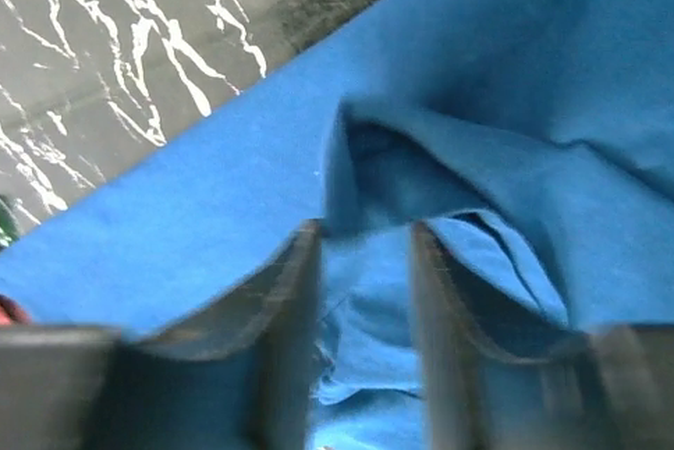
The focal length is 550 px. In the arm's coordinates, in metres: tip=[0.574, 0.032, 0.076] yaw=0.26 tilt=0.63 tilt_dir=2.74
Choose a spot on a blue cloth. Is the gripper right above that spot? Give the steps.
Blue cloth: at (584, 95)
Spot straight below the gripper: (407, 185)
Error right in the picture ≈ 0.043 m
Error up in the picture ≈ 0.030 m
Picture right, in the arm's axes = (cos(yaw), sin(yaw)) = (cos(0.26), sin(0.26)) = (0.966, 0.257)
Picture up, in the arm's axes = (-sin(yaw), cos(yaw)) = (-0.257, 0.966)
Move = error right × picture right + error up × picture up = 0.043 × (0.966, 0.257) + 0.030 × (-0.257, 0.966) = (0.034, 0.040) m
Target = tip + move = (0.574, 0.032) + (0.034, 0.040) = (0.608, 0.072) m
Distance to move = √(0.034² + 0.040²) = 0.052 m
Lined up (within 0.02 m)? 0.052 ≥ 0.02, so no
